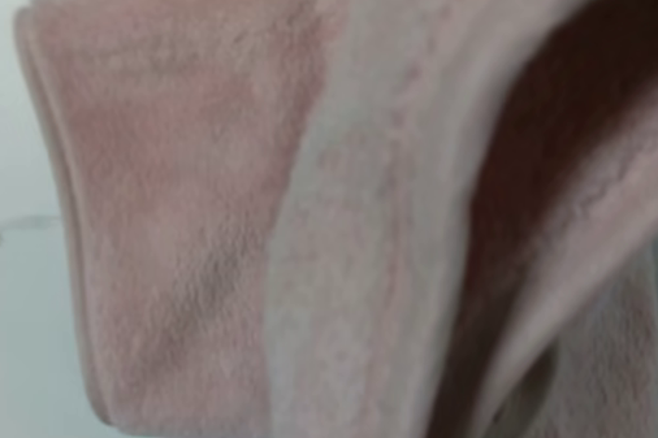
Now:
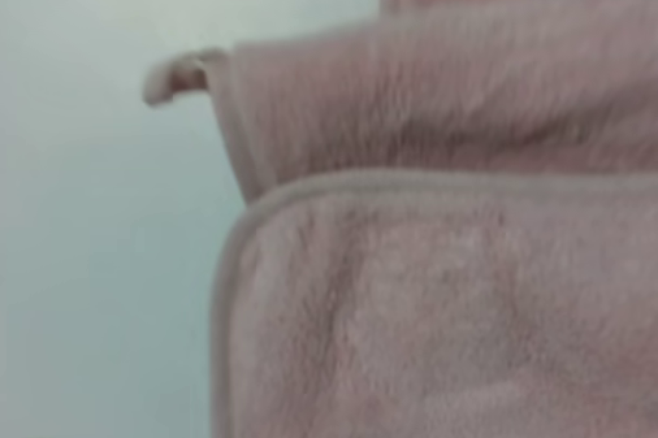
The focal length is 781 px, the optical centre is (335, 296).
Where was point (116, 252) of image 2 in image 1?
out of view
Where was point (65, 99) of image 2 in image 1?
out of view
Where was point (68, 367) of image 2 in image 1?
out of view
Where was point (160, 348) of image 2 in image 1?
out of view
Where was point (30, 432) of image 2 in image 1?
out of view
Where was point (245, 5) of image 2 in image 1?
out of view
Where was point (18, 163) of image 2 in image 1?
out of view
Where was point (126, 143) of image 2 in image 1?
out of view
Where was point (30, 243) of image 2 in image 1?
out of view
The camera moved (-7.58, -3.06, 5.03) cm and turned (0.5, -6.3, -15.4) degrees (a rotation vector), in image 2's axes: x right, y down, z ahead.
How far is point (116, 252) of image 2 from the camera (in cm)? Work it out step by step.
Match in image 1: out of view, so can't triangulate
Estimated depth ≈ 24.4 cm
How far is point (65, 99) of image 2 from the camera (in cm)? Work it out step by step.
Match in image 1: out of view, so can't triangulate
Estimated depth ≈ 23.7 cm
